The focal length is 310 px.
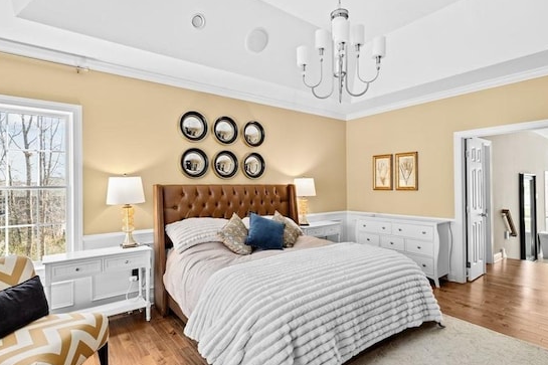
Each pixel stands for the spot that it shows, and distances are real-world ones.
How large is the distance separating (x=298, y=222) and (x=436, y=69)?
8.81 ft

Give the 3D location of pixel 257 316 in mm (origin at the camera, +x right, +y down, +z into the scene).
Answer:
(-96, 783, 1797)

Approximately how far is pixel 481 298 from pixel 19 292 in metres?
4.59

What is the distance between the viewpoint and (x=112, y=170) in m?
3.29

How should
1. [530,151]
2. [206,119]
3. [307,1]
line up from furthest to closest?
[530,151] → [206,119] → [307,1]

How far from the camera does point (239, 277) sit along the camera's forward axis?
7.16 ft

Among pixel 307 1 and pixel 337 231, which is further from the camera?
pixel 337 231

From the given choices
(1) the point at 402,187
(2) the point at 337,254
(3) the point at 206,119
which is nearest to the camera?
(2) the point at 337,254

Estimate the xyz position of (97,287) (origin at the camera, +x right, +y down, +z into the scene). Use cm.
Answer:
(-187, 110, 317)

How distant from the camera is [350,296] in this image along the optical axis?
2.16 meters

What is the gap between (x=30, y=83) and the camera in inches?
112

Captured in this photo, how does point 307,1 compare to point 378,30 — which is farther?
point 378,30

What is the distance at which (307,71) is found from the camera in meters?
4.26

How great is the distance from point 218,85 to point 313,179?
204cm

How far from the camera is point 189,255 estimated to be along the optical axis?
2.88 m

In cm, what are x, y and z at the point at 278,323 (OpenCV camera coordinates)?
(2, 81, 177)

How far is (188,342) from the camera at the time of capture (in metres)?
2.66

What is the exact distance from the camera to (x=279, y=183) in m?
4.78

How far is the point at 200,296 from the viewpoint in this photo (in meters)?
2.31

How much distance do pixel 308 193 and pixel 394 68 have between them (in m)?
2.08

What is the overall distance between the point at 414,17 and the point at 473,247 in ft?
10.5

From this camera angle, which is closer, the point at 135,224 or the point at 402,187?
the point at 135,224

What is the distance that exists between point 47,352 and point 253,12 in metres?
3.41
